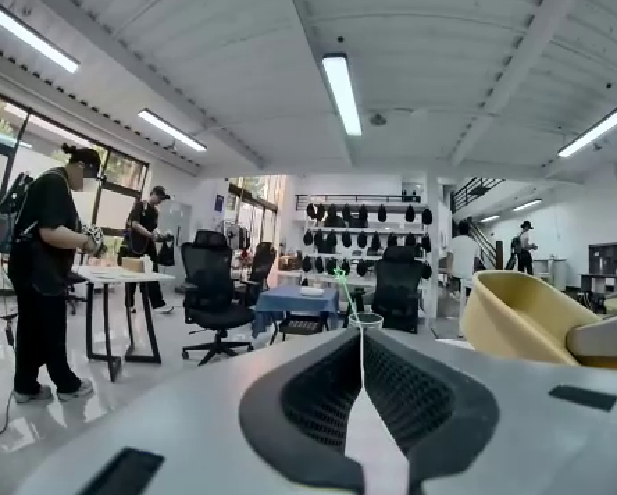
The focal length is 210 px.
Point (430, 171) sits 3.31 m from the camera.
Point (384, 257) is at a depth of 2.09 m.
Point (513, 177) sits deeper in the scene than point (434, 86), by 1.07 m.
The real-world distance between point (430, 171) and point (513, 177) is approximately 1.82 m.
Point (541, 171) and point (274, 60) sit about 5.18 m from each other.
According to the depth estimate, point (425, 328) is 2.67 m from the camera.
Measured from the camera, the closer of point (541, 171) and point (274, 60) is point (274, 60).
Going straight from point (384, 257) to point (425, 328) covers 1.53 m.
